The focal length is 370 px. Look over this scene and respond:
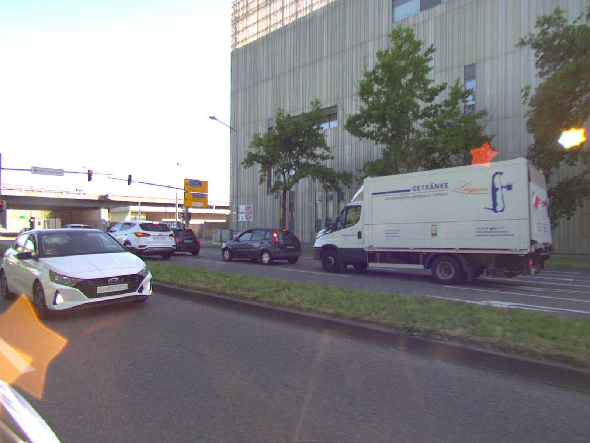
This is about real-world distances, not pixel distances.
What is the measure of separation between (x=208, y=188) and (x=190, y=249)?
67.1 feet

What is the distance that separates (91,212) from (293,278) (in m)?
71.7

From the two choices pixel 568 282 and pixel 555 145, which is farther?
pixel 555 145

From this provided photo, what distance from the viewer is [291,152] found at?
27.5 metres

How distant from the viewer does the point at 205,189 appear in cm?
3655

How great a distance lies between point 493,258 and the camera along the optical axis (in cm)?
895

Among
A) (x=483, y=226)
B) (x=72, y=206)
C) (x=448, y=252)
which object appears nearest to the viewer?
(x=483, y=226)

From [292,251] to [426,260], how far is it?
19.6 feet

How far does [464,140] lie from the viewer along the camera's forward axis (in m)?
17.4

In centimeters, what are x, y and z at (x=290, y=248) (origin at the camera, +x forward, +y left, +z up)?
(1438, 18, -102)

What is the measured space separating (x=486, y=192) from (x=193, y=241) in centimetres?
1507

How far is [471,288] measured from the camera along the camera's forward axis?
8723mm

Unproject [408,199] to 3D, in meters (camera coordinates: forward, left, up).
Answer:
(9.85, -3.08, 0.57)

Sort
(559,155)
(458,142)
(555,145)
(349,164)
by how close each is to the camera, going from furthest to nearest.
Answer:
(349,164)
(458,142)
(559,155)
(555,145)

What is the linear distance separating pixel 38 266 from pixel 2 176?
2418cm

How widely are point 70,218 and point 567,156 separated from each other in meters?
84.0

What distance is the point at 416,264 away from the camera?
1077 cm

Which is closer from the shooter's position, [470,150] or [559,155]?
[559,155]

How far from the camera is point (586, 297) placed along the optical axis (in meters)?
7.39

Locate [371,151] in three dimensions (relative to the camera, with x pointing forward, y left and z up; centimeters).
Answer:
(3016, -631, 558)

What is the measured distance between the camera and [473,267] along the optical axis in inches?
355

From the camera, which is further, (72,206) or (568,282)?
(72,206)

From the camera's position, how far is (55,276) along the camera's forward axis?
22.2 feet
